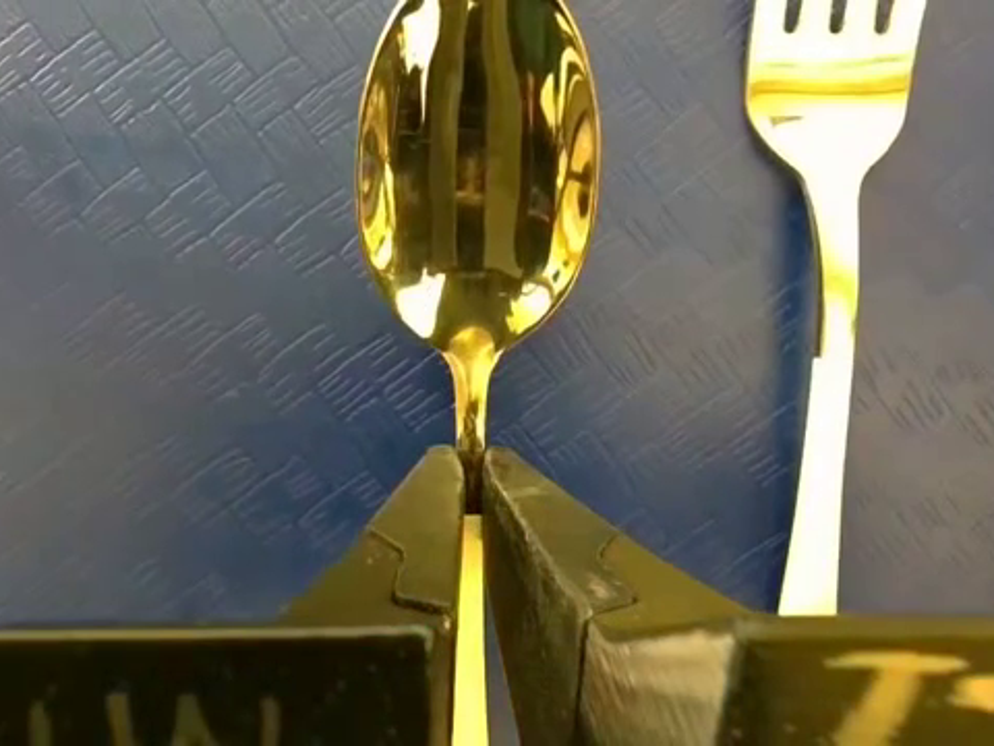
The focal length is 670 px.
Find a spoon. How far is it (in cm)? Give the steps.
Location: (477, 158)
Endpoints: (365, 256), (582, 256)
Size in pixels = 582 − 365 = 217 px
Real size ≈ 3.5 cm
Depth = focal length × real size / size in pixels = 670 × 3.5 / 217 = 10.8 cm
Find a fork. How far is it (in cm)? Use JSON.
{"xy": [827, 63], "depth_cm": 11.1}
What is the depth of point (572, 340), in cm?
11.8
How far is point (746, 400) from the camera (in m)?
0.117
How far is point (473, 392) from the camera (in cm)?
11.0
